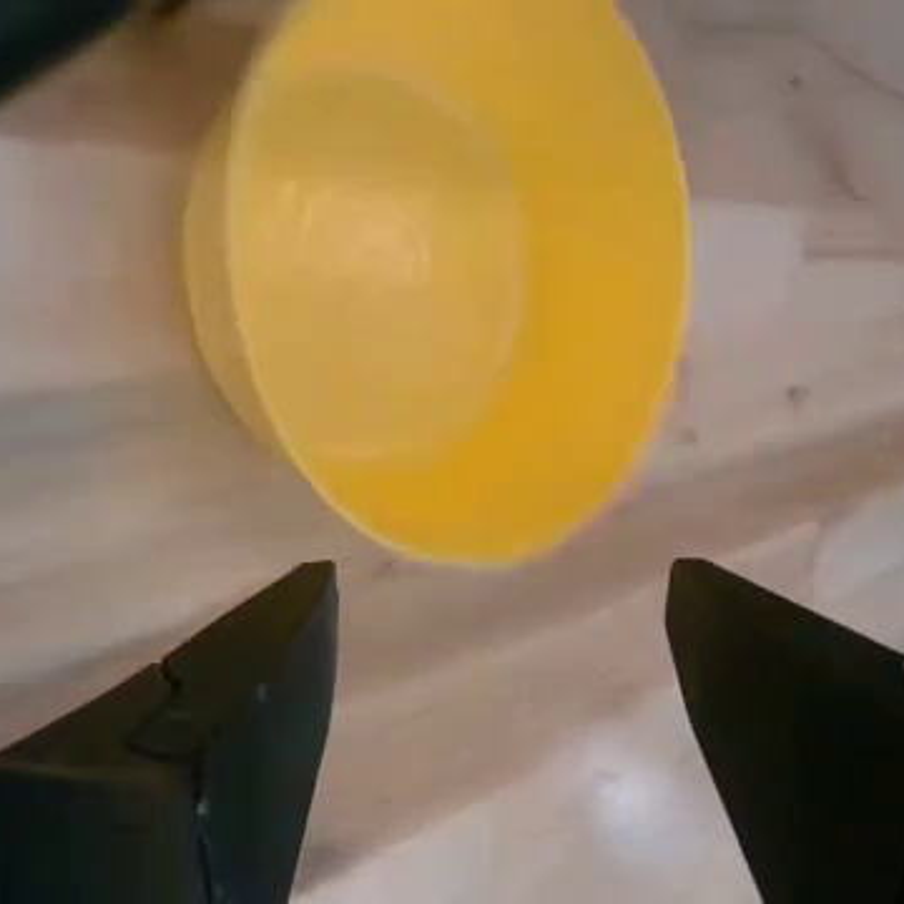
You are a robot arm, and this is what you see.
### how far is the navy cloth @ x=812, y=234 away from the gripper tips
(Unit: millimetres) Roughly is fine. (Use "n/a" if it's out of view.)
n/a

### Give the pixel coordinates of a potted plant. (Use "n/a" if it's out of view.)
n/a

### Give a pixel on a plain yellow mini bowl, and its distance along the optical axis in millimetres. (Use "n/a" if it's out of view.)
x=433, y=264, 196 millimetres

